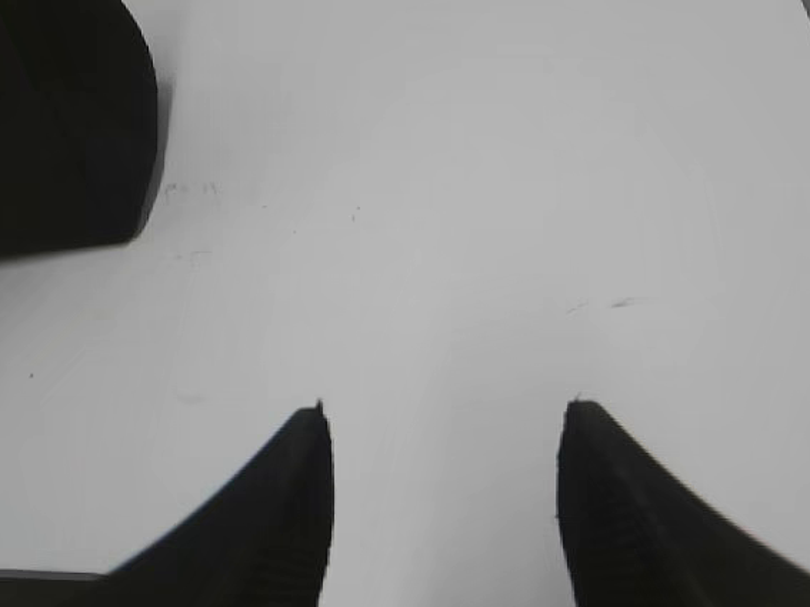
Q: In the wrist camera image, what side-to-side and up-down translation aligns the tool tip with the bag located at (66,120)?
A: left: 18.9cm, up: 1.5cm
